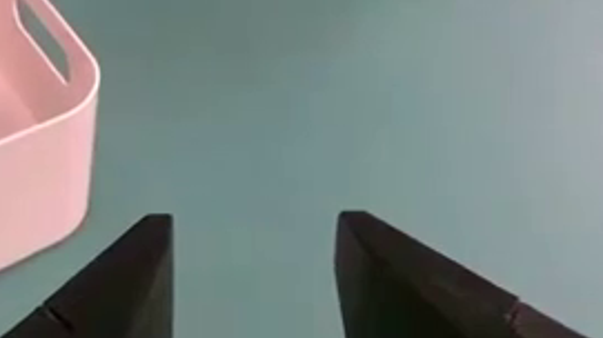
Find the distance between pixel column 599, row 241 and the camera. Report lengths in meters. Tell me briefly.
Along the camera's viewing axis, pixel column 599, row 241 is 0.362m out.
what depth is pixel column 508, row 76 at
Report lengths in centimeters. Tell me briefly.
From the lens, pixel column 508, row 76 is about 43.0cm away.
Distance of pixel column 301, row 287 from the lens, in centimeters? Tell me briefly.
The camera sees pixel column 301, row 287 at a depth of 31.8cm.
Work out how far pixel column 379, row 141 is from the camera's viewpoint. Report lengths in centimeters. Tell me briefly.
Pixel column 379, row 141 sits 38.1cm from the camera.
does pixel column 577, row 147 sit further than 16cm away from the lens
Yes.
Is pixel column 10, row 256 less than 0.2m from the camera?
No.
